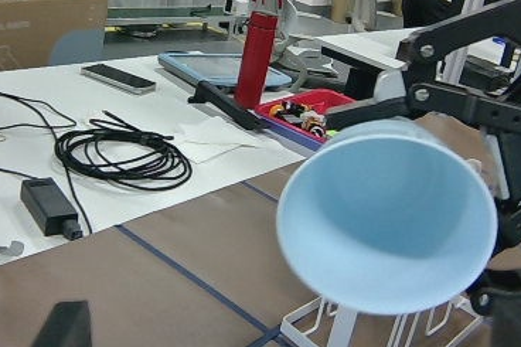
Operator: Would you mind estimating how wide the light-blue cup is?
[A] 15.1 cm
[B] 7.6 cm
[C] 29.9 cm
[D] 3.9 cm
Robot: B
